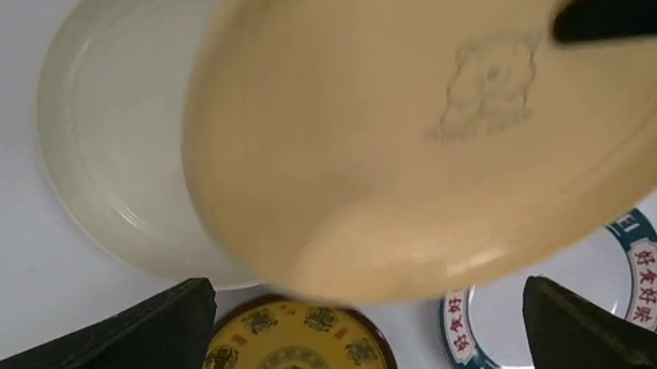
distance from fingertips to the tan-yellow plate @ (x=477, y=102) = 8cm
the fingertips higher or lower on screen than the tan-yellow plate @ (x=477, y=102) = lower
